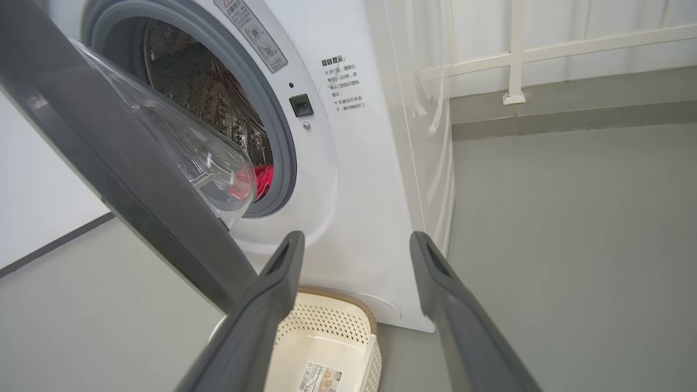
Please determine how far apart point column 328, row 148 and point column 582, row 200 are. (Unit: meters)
Approximately 0.659 m
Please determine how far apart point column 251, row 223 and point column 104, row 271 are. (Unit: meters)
Approximately 1.045 m
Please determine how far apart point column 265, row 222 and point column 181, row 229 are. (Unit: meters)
Approximately 0.312 m
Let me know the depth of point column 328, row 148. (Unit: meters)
Approximately 0.312 m
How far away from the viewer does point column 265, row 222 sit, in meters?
Approximately 0.474 m
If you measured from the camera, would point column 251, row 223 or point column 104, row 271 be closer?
Point column 251, row 223
